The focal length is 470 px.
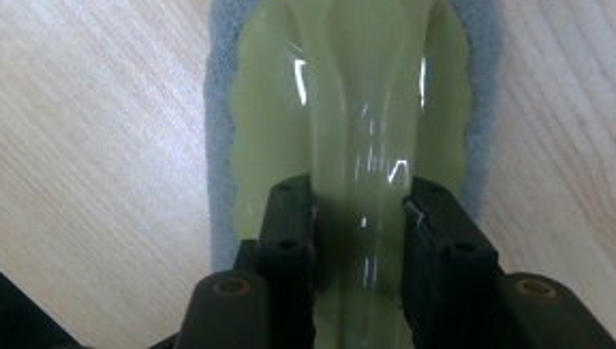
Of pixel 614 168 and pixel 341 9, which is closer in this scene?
pixel 341 9

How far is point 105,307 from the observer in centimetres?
16.5

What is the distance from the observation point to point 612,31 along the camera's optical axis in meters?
0.140

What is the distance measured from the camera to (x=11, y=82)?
0.145 m

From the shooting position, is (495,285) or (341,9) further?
(341,9)

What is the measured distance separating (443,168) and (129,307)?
120 millimetres

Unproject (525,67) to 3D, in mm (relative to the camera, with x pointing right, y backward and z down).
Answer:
(67, -143, -33)

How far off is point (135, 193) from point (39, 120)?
37 mm

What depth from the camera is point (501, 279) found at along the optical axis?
72 mm

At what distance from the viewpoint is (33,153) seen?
0.495 ft

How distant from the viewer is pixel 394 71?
0.093 m

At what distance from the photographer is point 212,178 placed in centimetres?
15.3

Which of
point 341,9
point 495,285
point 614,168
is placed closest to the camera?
point 495,285

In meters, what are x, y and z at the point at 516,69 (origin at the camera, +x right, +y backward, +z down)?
(0.064, -0.143, -0.032)

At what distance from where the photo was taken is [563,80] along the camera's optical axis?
14.4 centimetres

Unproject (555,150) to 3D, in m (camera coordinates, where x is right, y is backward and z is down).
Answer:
(0.080, -0.150, -0.007)

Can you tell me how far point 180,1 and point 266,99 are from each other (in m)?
0.055

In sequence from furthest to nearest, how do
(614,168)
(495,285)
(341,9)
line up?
(614,168) → (341,9) → (495,285)

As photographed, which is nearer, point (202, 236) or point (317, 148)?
point (317, 148)

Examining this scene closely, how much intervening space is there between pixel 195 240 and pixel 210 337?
10.2 centimetres

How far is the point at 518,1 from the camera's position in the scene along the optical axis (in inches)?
5.44

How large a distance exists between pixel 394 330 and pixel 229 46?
93 millimetres

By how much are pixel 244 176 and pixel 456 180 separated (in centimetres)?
5.6
